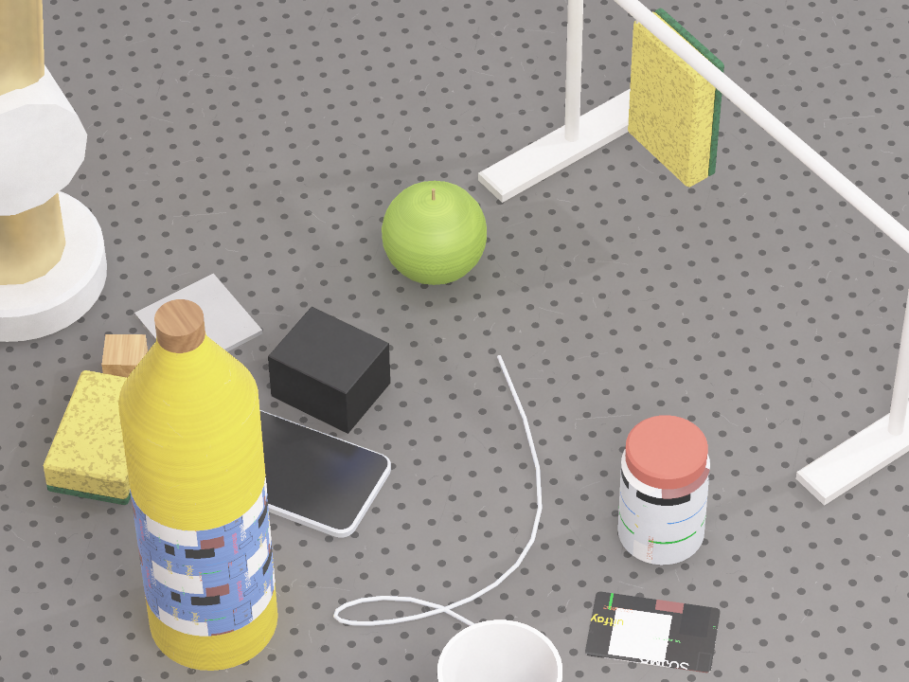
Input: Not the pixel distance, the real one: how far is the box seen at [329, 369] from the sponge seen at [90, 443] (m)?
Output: 0.18 meters
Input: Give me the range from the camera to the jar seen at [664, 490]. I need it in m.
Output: 2.09 meters
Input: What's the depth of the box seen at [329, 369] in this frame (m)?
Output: 2.21 meters
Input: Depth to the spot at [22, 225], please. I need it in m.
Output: 2.24 meters
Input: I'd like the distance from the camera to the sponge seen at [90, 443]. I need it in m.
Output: 2.19 meters
